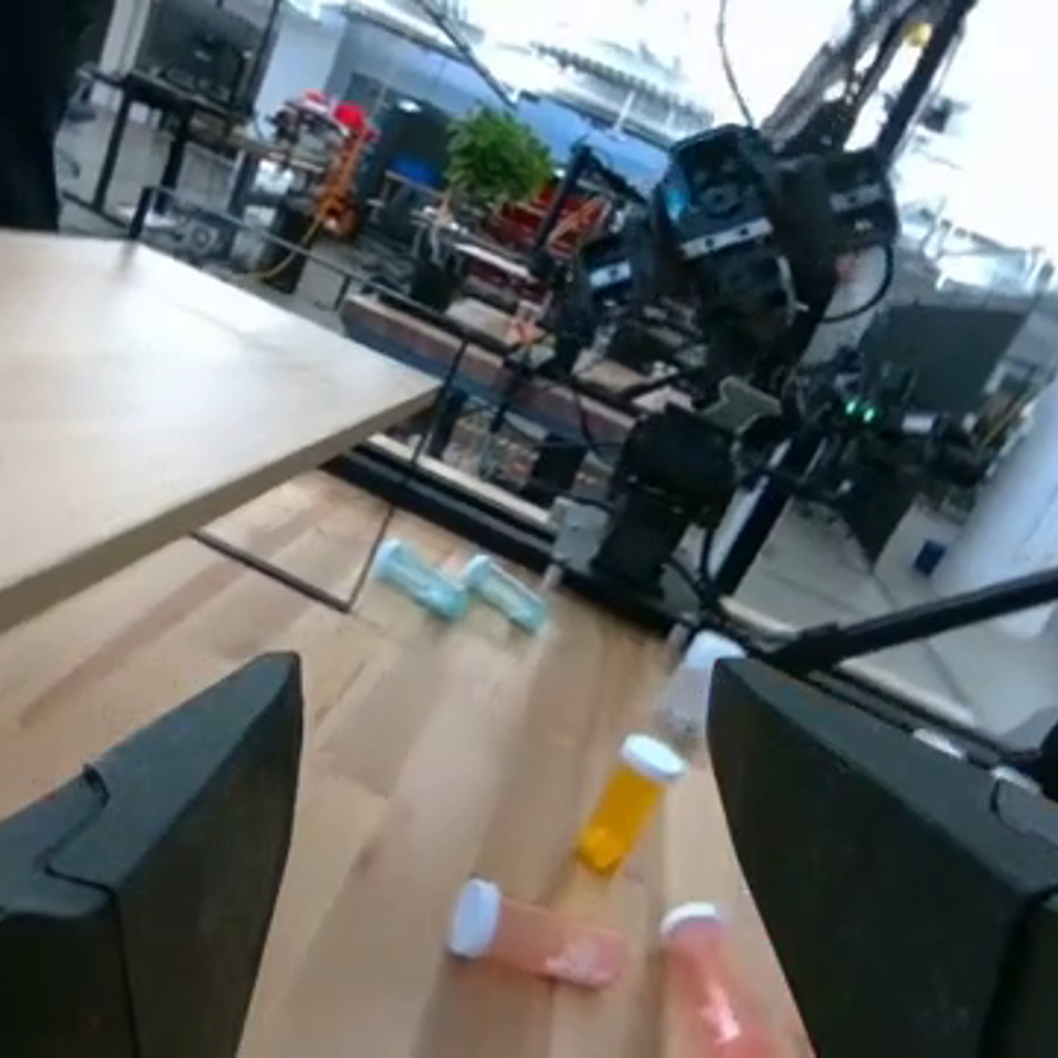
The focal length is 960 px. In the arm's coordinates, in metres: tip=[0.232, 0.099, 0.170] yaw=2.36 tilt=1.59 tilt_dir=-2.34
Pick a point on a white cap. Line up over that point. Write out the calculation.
White cap: at (480, 897)
Where the gripper would land: below the image
Error right in the image ≈ 0.074 m
Error up in the image ≈ 0.186 m
Image right, in the arm's axes = (cos(yaw), sin(yaw)) = (cos(2.36), sin(2.36)) = (-0.710, 0.704)
Image up, in the arm's axes = (-sin(yaw), cos(yaw)) = (-0.704, -0.710)
Move = error right * image right + error up * image up = 0.074 * (-0.710, 0.704) + 0.186 * (-0.704, -0.710) = (-0.183, -0.080) m
New position = tip + move = (0.232, 0.099) + (-0.183, -0.080) = (0.049, 0.019) m
Distance to move = sqrt((-0.183)^2 + (-0.080)^2) = 0.200 m
Lined up before moving (within 0.02 m)? 0.200 >= 0.02, so no
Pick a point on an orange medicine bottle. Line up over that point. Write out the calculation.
Orange medicine bottle: at (650, 768)
Where the gripper would land: below the image
Error right in the image ≈ 0.140 m
Error up in the image ≈ 0.255 m
Image right, in the arm's axes = (cos(yaw), sin(yaw)) = (cos(2.36), sin(2.36)) = (-0.710, 0.704)
Image up, in the arm's axes = (-sin(yaw), cos(yaw)) = (-0.704, -0.710)
Move = error right * image right + error up * image up = 0.140 * (-0.710, 0.704) + 0.255 * (-0.704, -0.710) = (-0.279, -0.082) m
New position = tip + move = (0.232, 0.099) + (-0.279, -0.082) = (-0.047, 0.017) m
Distance to move = sqrt((-0.279)^2 + (-0.082)^2) = 0.291 m
Lined up before moving (within 0.02 m)? 0.291 >= 0.02, so no
